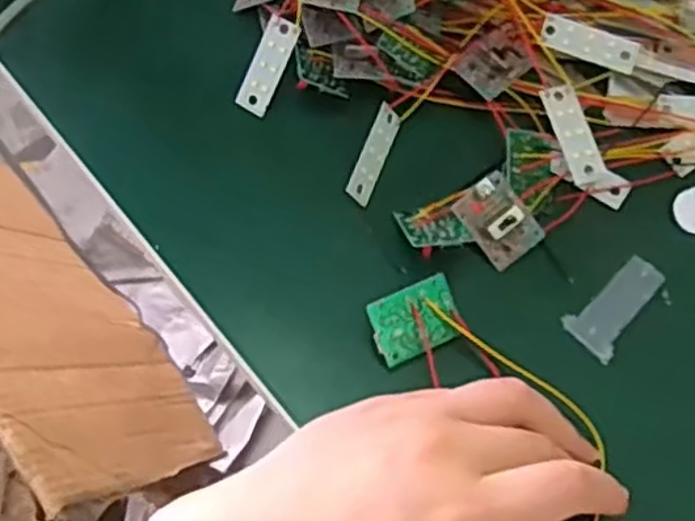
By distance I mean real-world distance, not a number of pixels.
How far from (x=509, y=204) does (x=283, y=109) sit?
116mm

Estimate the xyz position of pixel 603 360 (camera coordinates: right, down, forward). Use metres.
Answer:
(0.103, 0.040, 0.339)

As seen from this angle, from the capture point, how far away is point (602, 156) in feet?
1.193

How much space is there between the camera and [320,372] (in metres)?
0.333

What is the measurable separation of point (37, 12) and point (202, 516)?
26.5 cm

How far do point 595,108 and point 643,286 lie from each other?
91 millimetres

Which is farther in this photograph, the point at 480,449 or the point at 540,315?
the point at 540,315

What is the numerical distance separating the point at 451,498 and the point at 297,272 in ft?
0.411

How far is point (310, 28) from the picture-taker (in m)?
0.380

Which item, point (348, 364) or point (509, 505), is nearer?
point (509, 505)

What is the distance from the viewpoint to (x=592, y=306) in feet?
1.145

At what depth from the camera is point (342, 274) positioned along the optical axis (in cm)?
35.3

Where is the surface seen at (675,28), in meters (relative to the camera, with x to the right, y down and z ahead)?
(0.160, -0.114, 0.399)

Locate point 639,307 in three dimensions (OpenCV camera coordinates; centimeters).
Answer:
(12.2, 1.9, 35.0)

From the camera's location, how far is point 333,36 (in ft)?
1.261

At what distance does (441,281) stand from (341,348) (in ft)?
0.160

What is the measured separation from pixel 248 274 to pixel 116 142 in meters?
0.093

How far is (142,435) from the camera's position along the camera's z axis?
2.159 feet

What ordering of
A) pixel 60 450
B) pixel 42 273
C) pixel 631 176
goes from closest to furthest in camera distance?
pixel 631 176
pixel 60 450
pixel 42 273

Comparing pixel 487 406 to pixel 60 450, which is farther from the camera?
pixel 60 450

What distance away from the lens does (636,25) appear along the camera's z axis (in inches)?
15.65

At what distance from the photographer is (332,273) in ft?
1.160

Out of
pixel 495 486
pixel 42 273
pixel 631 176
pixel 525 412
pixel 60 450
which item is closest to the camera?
pixel 495 486
